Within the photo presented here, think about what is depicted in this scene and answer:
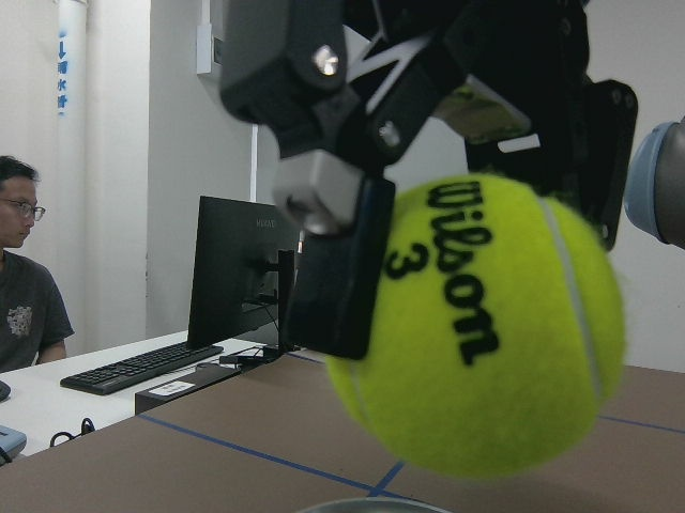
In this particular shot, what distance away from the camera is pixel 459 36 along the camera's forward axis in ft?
0.362

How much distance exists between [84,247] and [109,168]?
417 mm

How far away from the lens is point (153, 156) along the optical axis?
7.592 feet

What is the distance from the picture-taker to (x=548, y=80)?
0.468 feet

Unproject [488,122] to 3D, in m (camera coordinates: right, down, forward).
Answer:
(0.043, -0.040, 0.145)

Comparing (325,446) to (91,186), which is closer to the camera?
(325,446)

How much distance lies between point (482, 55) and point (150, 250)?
2.398m

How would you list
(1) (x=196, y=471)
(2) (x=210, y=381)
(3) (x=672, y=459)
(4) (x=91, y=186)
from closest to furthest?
1. (1) (x=196, y=471)
2. (3) (x=672, y=459)
3. (2) (x=210, y=381)
4. (4) (x=91, y=186)

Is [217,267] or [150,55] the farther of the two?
[150,55]

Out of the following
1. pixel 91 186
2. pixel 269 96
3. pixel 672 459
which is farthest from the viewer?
pixel 91 186

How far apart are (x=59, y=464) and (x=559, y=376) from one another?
0.672 metres

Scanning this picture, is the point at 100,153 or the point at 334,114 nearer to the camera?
the point at 334,114

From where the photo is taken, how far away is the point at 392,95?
0.104 meters

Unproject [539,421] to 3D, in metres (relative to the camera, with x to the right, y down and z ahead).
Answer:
(0.039, 0.033, 0.099)

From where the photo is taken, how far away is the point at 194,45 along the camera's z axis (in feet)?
8.203

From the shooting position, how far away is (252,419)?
2.479 feet

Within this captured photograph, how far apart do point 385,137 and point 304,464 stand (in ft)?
1.951

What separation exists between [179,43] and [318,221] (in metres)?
2.643

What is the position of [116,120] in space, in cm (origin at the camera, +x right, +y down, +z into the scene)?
(-106.7, -65.3, 234.0)

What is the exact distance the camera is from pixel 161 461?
61.8 centimetres

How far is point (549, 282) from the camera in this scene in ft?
0.318

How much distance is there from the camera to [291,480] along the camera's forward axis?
58.4cm
